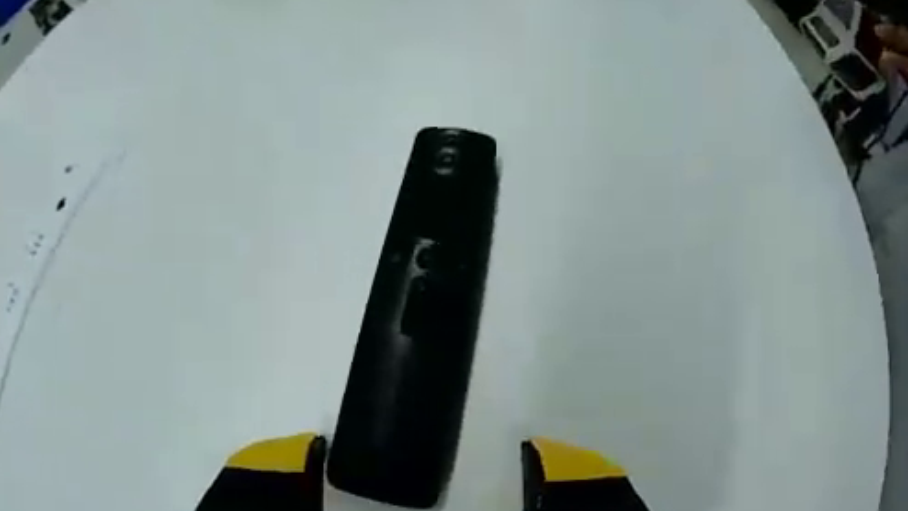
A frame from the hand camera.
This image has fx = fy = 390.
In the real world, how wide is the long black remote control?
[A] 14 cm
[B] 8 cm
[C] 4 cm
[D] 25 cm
C
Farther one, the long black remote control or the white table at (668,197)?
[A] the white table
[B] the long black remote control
A
